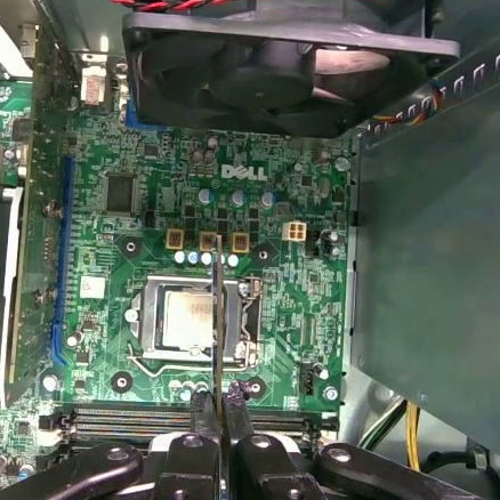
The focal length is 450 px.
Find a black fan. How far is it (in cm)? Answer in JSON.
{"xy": [204, 72], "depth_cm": 16.4}
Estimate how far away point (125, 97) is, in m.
0.254
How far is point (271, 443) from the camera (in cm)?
10.9
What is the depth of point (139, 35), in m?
0.119
